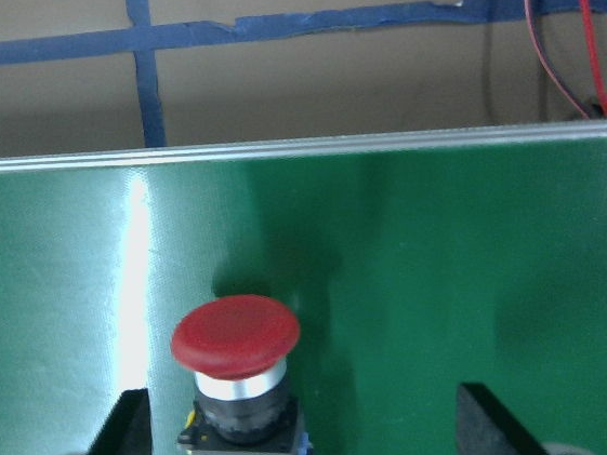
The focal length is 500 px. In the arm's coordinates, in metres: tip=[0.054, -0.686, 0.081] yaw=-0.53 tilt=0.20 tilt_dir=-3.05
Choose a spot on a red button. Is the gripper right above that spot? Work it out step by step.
Red button: pixel (235, 336)
Spot straight below the gripper: (303, 372)
Gap right in the image ≈ -0.018 m
Gap up in the image ≈ 0.024 m
Image right, in the arm's axes = (cos(yaw), sin(yaw)) = (cos(-0.53), sin(-0.53)) = (0.863, -0.506)
Image up, in the arm's axes = (-sin(yaw), cos(yaw)) = (0.506, 0.863)
Move = gap right * image right + gap up * image up = -0.018 * (0.863, -0.506) + 0.024 * (0.506, 0.863) = (-0.003, 0.030) m
New position = tip + move = (0.054, -0.686) + (-0.003, 0.030) = (0.051, -0.656) m
Length of the move = sqrt((-0.003)^2 + 0.030^2) = 0.030 m
Lined up (within 0.02 m)? 0.030 >= 0.02, so no
